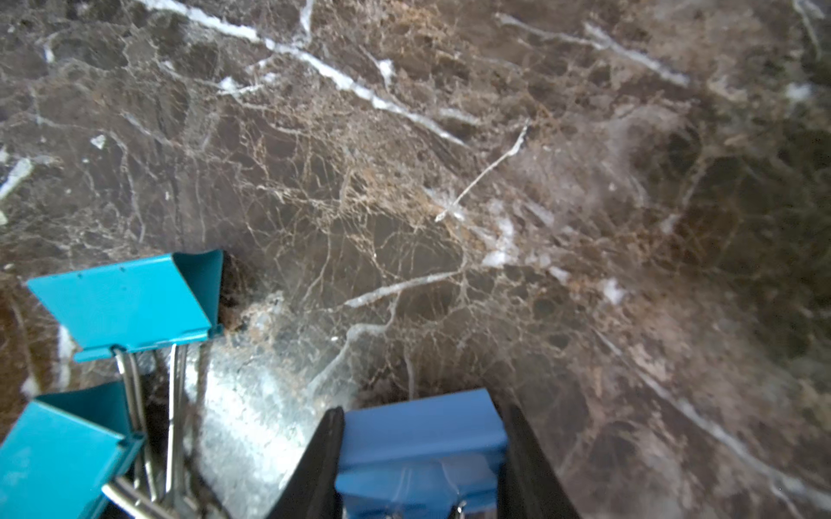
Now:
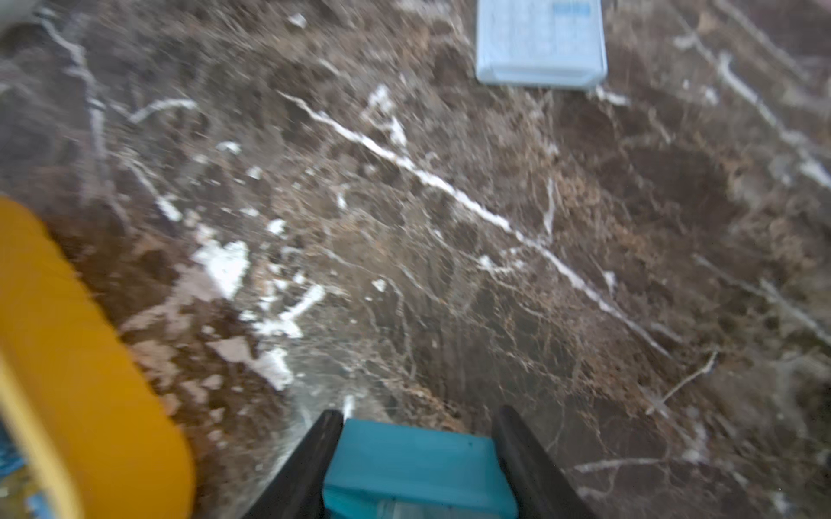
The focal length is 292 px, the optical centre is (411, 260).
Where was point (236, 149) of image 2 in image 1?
out of view
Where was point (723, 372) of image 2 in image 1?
[536, 149]
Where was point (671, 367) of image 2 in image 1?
[468, 158]
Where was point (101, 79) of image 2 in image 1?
out of view
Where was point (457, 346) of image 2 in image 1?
[195, 192]
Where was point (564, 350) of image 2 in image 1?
[329, 167]
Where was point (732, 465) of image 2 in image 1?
[549, 259]
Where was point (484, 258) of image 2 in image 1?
[227, 81]
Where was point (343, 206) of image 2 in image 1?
[51, 60]
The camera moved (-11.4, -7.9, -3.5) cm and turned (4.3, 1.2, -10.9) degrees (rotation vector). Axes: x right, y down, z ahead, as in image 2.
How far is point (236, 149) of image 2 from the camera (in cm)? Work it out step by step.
Match in image 1: out of view, so can't triangulate
Estimated depth ≈ 18.6 cm
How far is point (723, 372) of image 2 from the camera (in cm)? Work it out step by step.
Match in image 1: (536, 149)
Lens distortion: small
Without the rotation = (536, 149) rotated by (-4.3, -1.2, 10.9) degrees = (542, 198)
Disparity in x = 542 - 723 = -181 px
Pixels from centre = 542 - 411 = 131 px
Depth = (focal length × move right - pixels from centre × move ahead) / disparity = (292 × (-11.4) - 131 × (-3.5)) / (-181) = (-3328.8 - (-458.5)) / (-181) = -2870.3 / (-181) = 15.9 cm
